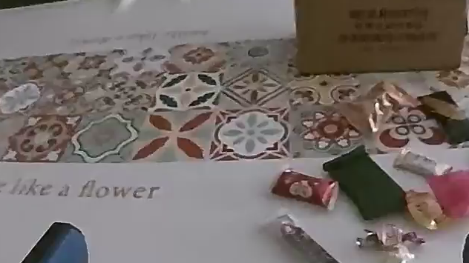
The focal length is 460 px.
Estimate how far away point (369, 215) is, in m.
0.391
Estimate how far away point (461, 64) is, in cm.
62.0
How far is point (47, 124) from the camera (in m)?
0.554
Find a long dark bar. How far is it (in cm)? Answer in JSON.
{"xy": [315, 254], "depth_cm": 35.2}
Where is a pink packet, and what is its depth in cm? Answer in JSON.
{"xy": [467, 192], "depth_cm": 38.3}
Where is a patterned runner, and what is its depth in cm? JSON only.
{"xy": [103, 113], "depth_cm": 57.0}
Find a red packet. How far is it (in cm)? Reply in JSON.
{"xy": [305, 189], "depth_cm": 41.6}
